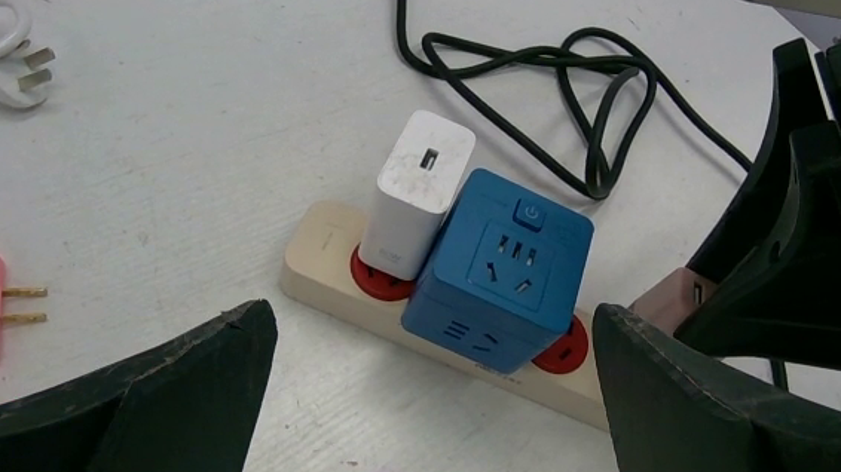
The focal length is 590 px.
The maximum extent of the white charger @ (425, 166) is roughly 7.5 centimeters.
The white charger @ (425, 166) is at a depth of 24.8 centimeters.
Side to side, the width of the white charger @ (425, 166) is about 3.1 centimeters.
